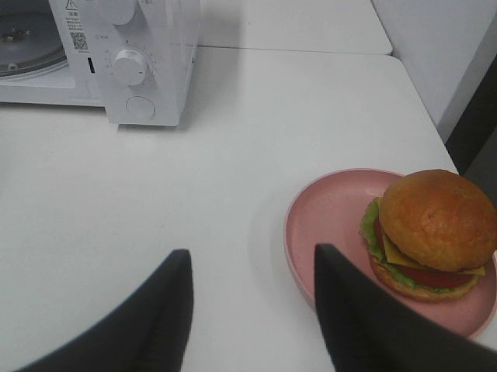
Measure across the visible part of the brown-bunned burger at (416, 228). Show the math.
Real span ≈ 11.8 cm
Endpoints: (367, 206), (487, 260)
Span in pixels = √((487 - 367)² + (260 - 206)²) = 132 px
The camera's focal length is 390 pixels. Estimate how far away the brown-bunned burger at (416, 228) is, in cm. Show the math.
Distance = focal length × real span / span in pixels = 390 × 11.8 / 132 = 34.9 cm
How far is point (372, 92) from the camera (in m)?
0.61
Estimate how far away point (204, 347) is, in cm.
33.9
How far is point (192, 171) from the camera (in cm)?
48.3
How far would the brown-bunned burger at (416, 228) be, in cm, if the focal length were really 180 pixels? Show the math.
Distance = focal length × real span / span in pixels = 180 × 11.8 / 132 = 16.1 cm
